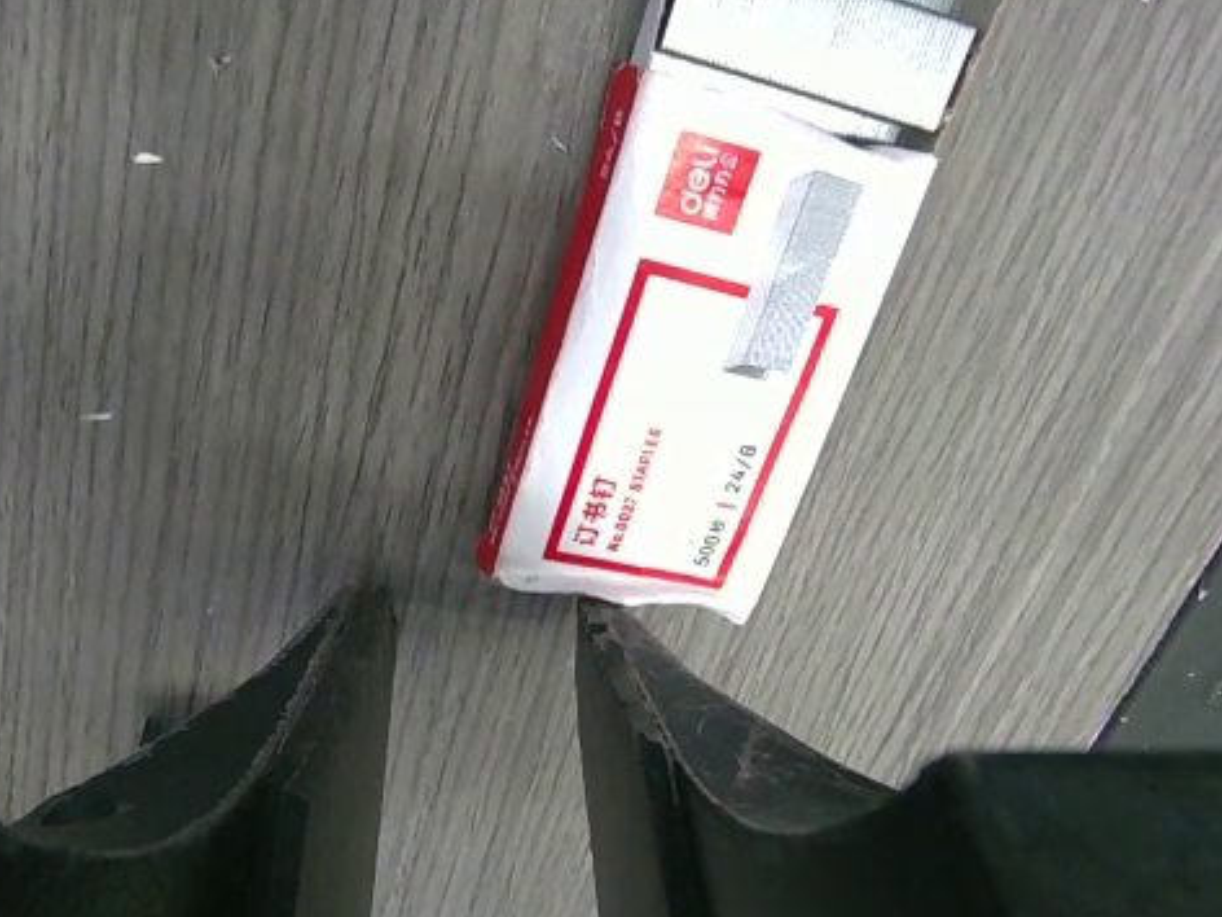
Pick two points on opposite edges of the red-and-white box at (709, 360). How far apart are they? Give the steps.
Physical size ≈ 3.9 cm
Edge pixels: (549, 315), (840, 398)
Size in pixels = √((840 - 549)² + (398 - 315)²) = 303 px
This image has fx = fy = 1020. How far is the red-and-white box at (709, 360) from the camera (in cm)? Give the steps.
Distance from the camera = focal length · physical size / size in pixels = 1020 · 3.9 / 303 = 13.1 cm
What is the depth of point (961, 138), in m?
0.130
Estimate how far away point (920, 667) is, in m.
0.168
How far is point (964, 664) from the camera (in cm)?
16.9
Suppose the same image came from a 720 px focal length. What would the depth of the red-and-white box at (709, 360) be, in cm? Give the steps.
Distance from the camera = focal length · physical size / size in pixels = 720 · 3.9 / 303 = 9.3 cm
